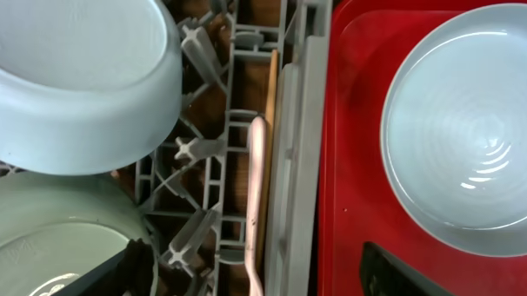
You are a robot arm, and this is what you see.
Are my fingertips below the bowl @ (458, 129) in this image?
Yes.
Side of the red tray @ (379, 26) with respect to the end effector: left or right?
Looks like right.
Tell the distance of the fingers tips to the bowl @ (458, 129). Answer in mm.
Around 213 mm to the bowl @ (458, 129).
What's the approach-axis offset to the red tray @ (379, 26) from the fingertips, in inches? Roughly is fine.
I'd say 7 in.
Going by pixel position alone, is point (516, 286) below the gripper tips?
Yes.
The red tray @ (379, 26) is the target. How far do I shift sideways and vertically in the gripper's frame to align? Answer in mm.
You'd move 97 mm right and 68 mm up.
